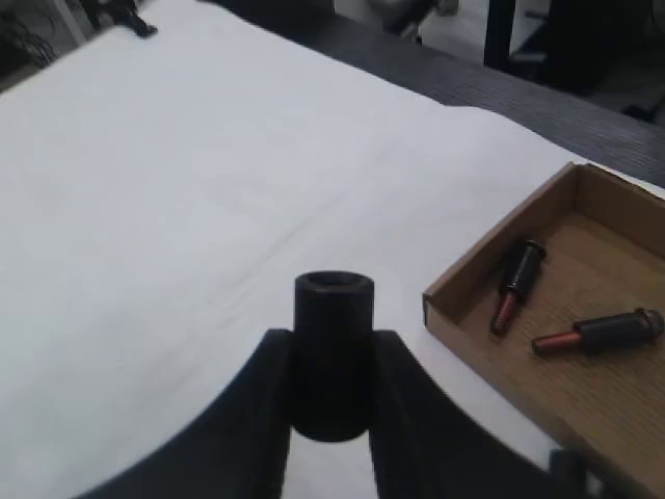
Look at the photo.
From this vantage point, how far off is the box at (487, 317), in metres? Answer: 0.332
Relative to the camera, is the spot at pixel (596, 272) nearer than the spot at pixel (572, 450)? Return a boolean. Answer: False
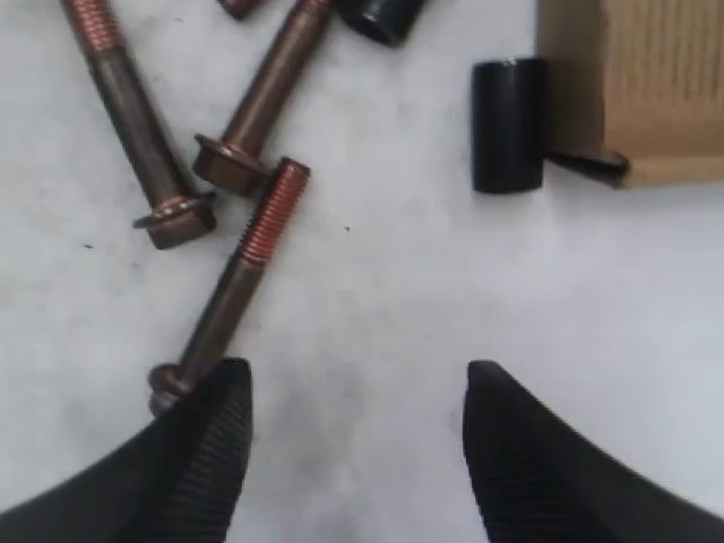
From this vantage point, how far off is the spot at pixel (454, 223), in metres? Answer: 0.158
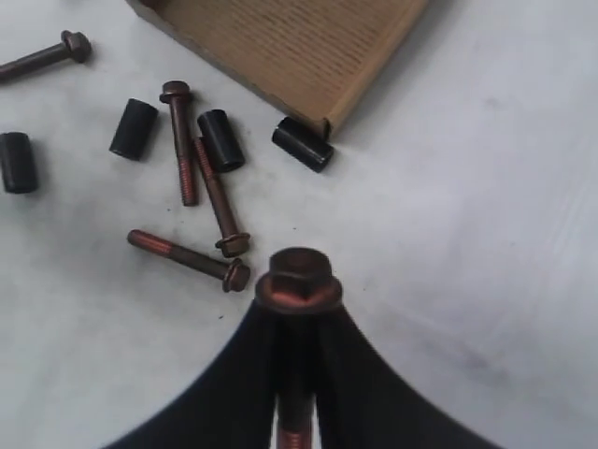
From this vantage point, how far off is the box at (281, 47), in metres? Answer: 0.284
